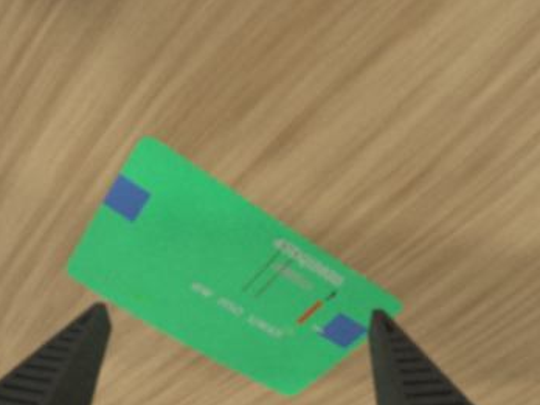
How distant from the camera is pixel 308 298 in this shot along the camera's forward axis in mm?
127

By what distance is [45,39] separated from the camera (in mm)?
96

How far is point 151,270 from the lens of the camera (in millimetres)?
125

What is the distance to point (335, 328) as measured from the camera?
0.434 feet

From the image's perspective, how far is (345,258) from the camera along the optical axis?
4.77 inches

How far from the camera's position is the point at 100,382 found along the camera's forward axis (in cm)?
15.4

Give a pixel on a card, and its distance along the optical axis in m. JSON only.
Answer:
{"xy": [222, 273], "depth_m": 0.124}

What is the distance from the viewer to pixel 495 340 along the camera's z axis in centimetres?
13.5

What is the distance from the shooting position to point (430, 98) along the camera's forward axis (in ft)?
0.33
